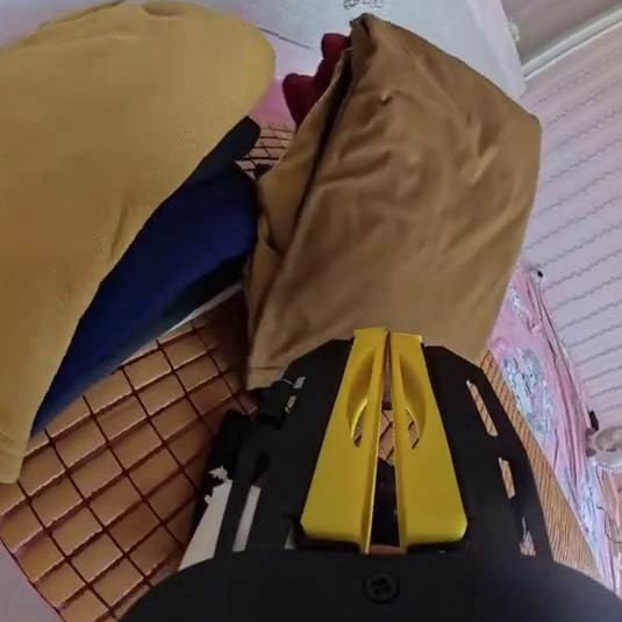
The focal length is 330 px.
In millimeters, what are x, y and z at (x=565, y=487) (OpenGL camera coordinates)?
(756, -555, -700)

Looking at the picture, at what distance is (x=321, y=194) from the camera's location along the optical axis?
0.230 metres

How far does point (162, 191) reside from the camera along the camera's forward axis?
6.42 inches

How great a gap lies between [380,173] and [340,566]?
0.240 metres

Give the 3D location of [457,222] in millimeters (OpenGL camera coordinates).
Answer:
(123, 78, -256)

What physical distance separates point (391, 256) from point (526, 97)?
1824mm

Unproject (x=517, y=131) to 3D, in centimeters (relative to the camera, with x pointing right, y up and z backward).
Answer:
(18.8, 17.9, -24.5)

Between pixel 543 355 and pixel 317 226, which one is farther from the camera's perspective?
pixel 543 355

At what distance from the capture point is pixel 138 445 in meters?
0.238

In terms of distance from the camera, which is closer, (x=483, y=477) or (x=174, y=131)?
(x=483, y=477)

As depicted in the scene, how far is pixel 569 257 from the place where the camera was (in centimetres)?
140.7

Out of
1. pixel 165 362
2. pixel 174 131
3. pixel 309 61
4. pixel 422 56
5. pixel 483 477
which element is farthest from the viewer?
pixel 309 61

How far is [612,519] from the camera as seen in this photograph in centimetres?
90.6

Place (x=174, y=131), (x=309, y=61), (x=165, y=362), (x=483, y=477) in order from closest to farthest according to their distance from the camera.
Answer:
(x=483, y=477), (x=174, y=131), (x=165, y=362), (x=309, y=61)

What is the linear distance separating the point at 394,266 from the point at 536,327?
50.49 inches

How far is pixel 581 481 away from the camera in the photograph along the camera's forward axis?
0.812 m

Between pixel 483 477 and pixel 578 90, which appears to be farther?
pixel 578 90

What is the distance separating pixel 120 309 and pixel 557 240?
1944 millimetres

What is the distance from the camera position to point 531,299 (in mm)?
1314

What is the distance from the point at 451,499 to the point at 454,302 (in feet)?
0.796

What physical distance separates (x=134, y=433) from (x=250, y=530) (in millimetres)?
229

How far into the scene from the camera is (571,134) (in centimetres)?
117.8

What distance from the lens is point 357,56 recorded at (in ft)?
0.677
